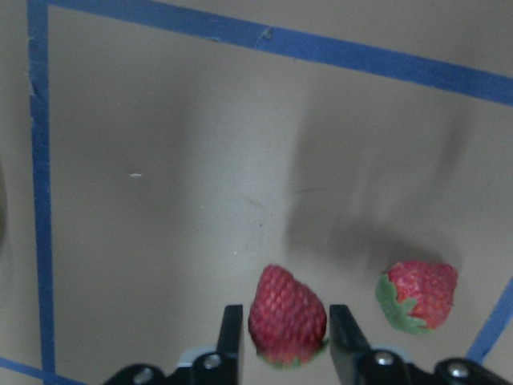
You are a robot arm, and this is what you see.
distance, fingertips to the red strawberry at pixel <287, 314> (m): 0.03
